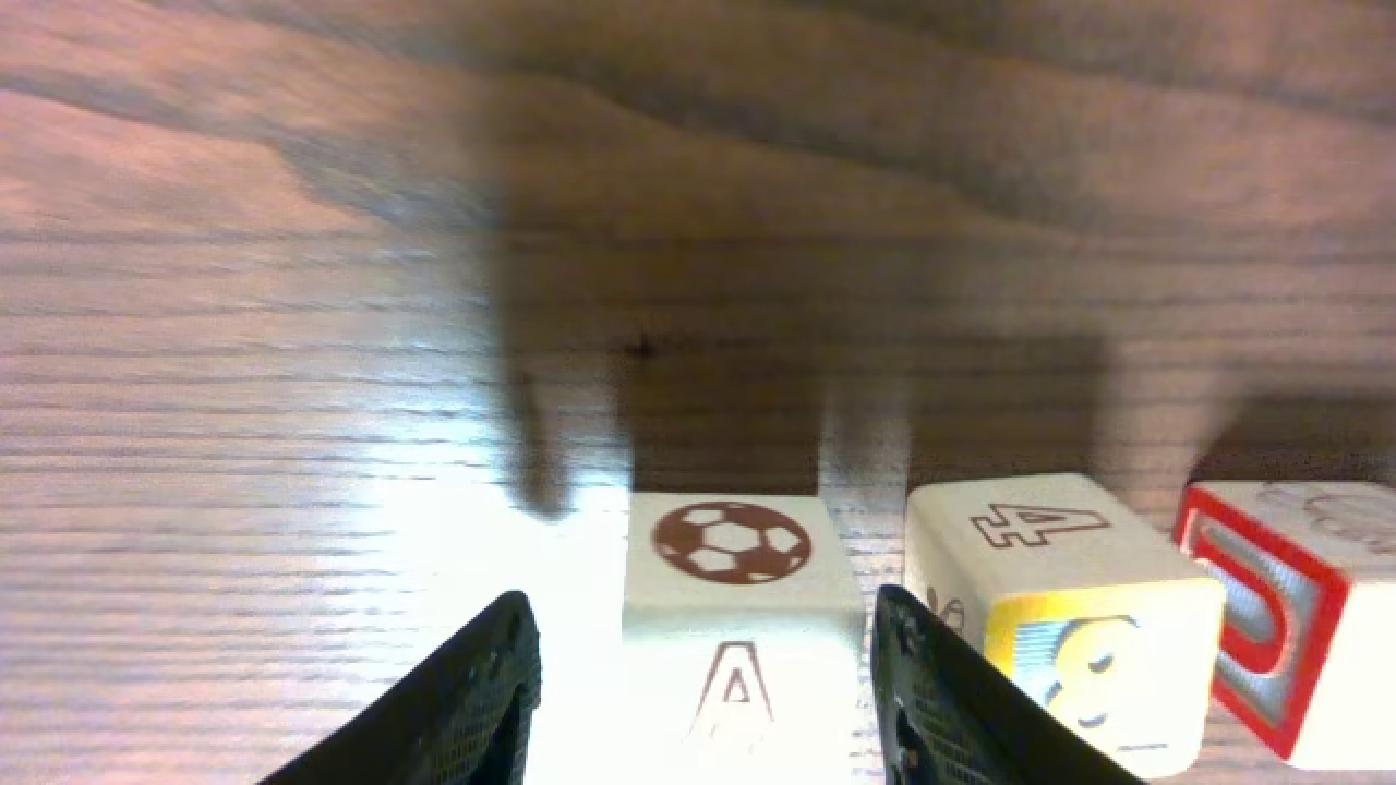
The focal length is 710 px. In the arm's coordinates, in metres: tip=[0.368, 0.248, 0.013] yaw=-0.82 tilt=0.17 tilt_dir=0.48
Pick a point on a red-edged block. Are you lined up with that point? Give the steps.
Red-edged block: at (1292, 541)
Spot straight below the gripper: (690, 649)
Error right in the picture ~ 0.082 m
Error up in the picture ~ 0.014 m
Picture right, in the arm's axes = (cos(yaw), sin(yaw)) = (cos(-0.82), sin(-0.82)) = (0.682, -0.731)
Picture up, in the arm's axes = (-sin(yaw), cos(yaw)) = (0.731, 0.682)
Move = error right * picture right + error up * picture up = 0.082 * (0.682, -0.731) + 0.014 * (0.731, 0.682) = (0.066, -0.050) m
New position = tip + move = (0.368, 0.248) + (0.066, -0.050) = (0.434, 0.198) m
Distance to move = sqrt(0.066**2 + (-0.050)**2) = 0.083 m
Lined up (within 0.02 m)? 0.083 >= 0.02, so no
